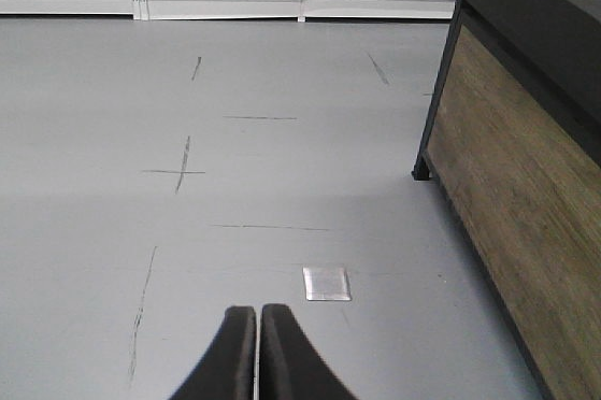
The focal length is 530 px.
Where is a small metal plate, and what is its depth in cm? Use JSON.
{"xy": [327, 283], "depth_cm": 141.6}
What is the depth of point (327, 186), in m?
1.773
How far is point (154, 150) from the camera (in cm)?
195.0
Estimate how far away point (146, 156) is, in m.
1.915
